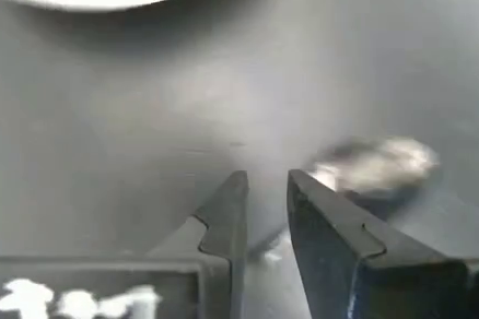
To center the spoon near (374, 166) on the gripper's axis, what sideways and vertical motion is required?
The alignment correction needed for the spoon near (374, 166) in the gripper frame is 6.7cm to the right and 3.3cm down.
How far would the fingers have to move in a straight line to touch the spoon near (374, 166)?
The spoon near (374, 166) lies roughly 10.6cm from the fingertips.
